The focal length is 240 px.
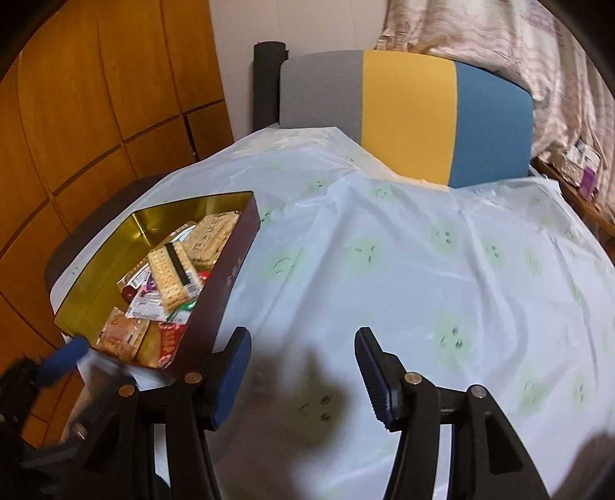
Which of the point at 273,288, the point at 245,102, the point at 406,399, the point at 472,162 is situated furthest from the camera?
the point at 245,102

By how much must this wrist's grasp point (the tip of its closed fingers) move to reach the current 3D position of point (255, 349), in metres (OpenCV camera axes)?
(-0.043, 0.035, 0.078)

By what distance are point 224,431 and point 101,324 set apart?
0.24m

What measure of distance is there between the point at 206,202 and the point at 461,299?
1.186 feet

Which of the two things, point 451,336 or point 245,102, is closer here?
point 451,336

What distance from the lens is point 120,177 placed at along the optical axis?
671 mm

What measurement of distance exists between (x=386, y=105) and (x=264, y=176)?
0.60 metres

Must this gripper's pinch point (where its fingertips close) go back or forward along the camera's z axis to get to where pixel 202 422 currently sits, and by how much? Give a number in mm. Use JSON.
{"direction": "back", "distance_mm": 68}

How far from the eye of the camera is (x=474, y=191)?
67.1 cm

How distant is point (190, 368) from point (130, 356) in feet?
0.28

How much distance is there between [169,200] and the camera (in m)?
0.46

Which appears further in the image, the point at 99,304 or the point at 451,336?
the point at 99,304

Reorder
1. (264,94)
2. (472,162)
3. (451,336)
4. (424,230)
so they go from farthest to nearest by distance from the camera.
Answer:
(264,94) → (472,162) → (424,230) → (451,336)

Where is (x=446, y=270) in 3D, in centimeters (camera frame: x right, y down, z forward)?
(17.9, -0.1, 25.0)

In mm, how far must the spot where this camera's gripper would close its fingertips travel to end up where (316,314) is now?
100

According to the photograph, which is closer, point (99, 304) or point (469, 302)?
point (469, 302)

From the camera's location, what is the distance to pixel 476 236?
28.6cm

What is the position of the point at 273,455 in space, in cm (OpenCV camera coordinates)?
(-2.0, 14.1, 14.0)

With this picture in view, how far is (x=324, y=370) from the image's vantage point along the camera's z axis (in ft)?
0.62

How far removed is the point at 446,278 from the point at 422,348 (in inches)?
3.98

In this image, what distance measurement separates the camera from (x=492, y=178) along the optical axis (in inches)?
24.86

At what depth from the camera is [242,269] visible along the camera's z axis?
27.9 centimetres

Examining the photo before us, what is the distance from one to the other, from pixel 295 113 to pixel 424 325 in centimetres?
93.8

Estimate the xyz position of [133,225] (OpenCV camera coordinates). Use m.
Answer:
(-0.308, -0.084, 0.354)

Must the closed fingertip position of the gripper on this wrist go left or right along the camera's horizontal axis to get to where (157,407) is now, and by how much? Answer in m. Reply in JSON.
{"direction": "left", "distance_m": 0.051}

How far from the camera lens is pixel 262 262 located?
284mm

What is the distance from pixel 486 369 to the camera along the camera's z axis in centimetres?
16.0
